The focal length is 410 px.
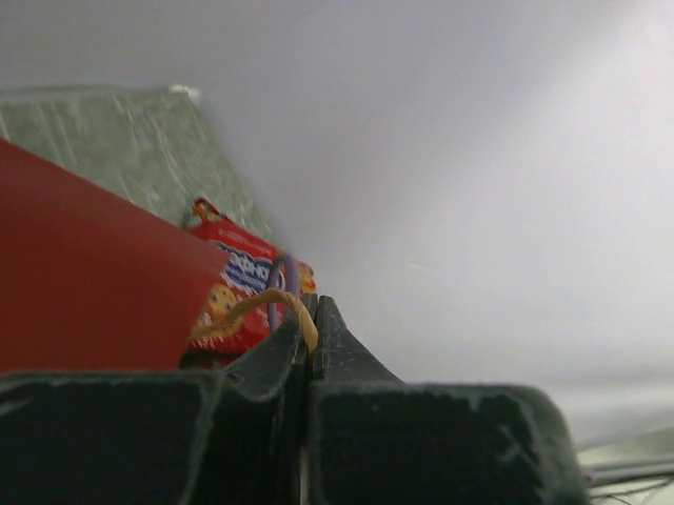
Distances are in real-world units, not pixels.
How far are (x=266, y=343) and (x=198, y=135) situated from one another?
2.149 feet

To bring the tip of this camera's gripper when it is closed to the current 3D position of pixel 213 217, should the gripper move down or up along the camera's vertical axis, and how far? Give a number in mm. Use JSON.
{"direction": "up", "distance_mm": 72}

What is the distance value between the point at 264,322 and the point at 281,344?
433 millimetres

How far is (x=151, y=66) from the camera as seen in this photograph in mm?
559

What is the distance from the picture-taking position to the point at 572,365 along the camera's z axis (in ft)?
2.604

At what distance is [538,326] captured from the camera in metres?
0.769

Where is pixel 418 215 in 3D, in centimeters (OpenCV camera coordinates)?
(14.5, -7.1, 72.5)

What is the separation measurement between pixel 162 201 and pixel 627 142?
2.197 feet

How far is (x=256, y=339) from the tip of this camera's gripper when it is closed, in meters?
0.378

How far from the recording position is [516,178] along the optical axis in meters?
0.658

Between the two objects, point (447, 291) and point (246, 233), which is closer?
point (246, 233)

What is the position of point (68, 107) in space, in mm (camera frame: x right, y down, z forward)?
(-315, -174, 481)

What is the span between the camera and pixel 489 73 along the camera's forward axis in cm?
60.9

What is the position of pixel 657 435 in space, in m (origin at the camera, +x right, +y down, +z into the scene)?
(0.658, 0.367, 0.834)

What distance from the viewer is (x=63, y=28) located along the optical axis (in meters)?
0.384

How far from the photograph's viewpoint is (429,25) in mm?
606

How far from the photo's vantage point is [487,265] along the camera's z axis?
0.736 meters

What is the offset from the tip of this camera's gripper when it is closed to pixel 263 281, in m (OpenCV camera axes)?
(-0.097, 0.016, 0.402)

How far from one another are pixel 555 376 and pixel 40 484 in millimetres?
933

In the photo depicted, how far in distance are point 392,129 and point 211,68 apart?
314 millimetres

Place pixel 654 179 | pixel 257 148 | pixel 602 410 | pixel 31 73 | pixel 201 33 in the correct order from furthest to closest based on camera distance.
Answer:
pixel 602 410 → pixel 257 148 → pixel 654 179 → pixel 201 33 → pixel 31 73

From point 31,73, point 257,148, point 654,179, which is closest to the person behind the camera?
point 31,73

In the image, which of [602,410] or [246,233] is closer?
[246,233]

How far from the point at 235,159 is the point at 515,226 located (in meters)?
0.504

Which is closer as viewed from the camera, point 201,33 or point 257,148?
point 201,33

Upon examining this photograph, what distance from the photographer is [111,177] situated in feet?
1.629

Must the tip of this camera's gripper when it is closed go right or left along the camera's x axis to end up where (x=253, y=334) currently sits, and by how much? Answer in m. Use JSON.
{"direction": "left", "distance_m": 0.102}
